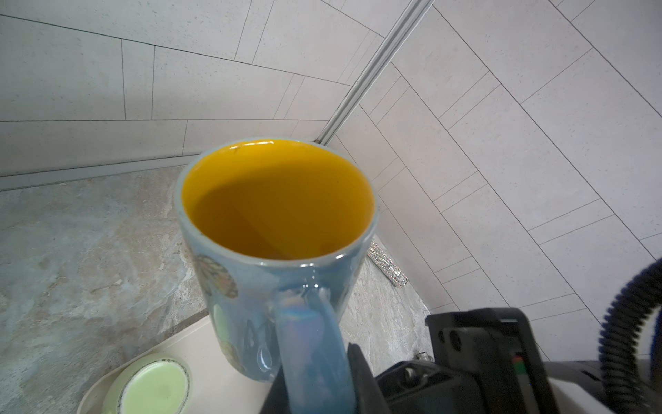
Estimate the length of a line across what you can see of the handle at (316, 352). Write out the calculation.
Physical size ≈ 1.9 cm
Opposite edges: (281, 359), (344, 347)
Size in the image = sqrt((344 - 281)^2 + (359 - 347)^2) = 64 px
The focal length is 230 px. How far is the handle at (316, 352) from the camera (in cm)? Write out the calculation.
Distance from the camera = focal length * physical size / size in the image = 230 * 1.9 / 64 = 6.8 cm
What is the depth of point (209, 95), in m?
0.433
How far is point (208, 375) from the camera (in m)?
0.331
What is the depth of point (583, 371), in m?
0.105
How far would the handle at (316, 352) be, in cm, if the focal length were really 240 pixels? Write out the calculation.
Distance from the camera = focal length * physical size / size in the image = 240 * 1.9 / 64 = 7.1 cm
